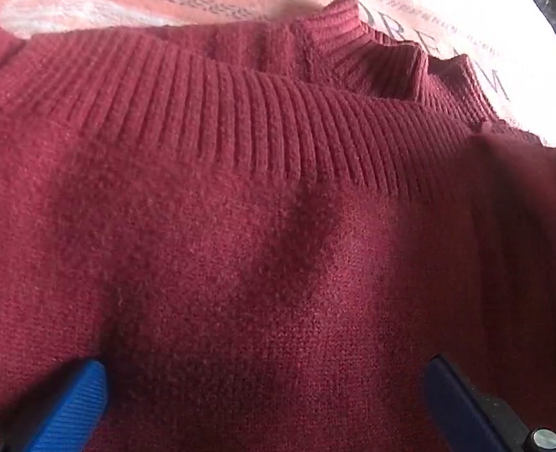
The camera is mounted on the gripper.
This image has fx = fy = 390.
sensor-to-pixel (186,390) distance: 10.2 centimeters
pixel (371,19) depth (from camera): 25.4 centimeters
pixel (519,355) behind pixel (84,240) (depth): 4.3 centimeters
